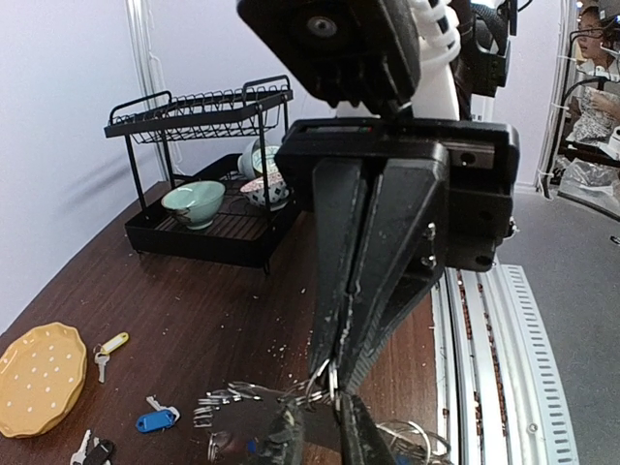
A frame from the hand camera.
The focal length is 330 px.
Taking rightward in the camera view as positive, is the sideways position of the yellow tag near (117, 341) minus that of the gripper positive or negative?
negative
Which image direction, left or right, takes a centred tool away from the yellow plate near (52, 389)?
right
